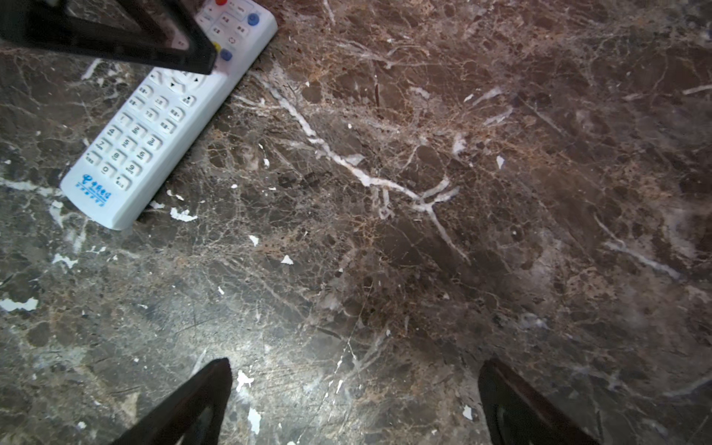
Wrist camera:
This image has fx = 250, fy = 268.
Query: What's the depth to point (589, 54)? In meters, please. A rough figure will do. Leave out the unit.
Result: 0.18
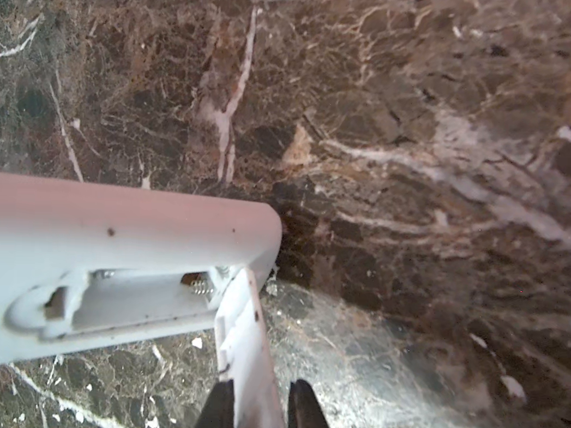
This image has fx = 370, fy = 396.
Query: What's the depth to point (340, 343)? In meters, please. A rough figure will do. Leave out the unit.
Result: 0.13
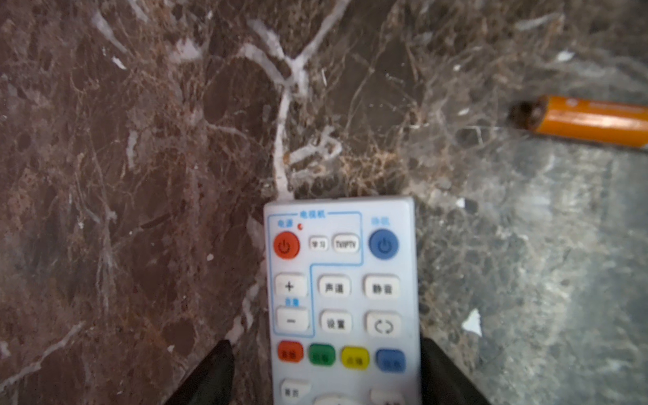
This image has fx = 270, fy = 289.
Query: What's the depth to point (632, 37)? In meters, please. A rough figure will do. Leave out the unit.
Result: 0.08
